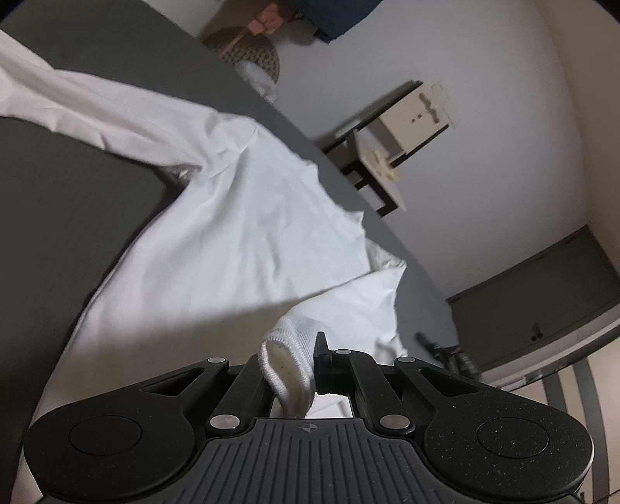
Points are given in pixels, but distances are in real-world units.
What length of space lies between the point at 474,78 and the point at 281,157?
1.63m

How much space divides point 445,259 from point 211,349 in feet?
7.97

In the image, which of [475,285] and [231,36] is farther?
[475,285]

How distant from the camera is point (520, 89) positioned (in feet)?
3.92

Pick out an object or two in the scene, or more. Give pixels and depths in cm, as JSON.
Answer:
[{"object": "wicker basket", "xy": [252, 62], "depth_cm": 117.9}, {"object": "beige chair", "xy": [403, 128], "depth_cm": 150.1}, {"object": "white long-sleeved shirt", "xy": [248, 217], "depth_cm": 32.4}, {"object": "dark grey table", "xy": [70, 217], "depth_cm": 15.6}]

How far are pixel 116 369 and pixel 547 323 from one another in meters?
2.65

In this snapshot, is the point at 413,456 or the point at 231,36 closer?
the point at 413,456

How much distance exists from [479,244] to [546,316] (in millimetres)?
888

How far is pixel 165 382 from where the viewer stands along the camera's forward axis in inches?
3.01

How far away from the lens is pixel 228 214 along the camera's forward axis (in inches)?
11.68

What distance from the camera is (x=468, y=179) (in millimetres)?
1735

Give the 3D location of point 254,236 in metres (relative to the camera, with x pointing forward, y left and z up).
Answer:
(0.320, 0.061, 0.037)

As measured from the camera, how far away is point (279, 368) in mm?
98

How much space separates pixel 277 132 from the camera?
47.8cm

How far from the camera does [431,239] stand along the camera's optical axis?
2145 mm

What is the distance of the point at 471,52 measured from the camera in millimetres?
1115

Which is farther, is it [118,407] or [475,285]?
[475,285]

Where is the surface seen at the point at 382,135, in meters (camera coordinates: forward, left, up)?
(1.560, -0.444, 0.806)
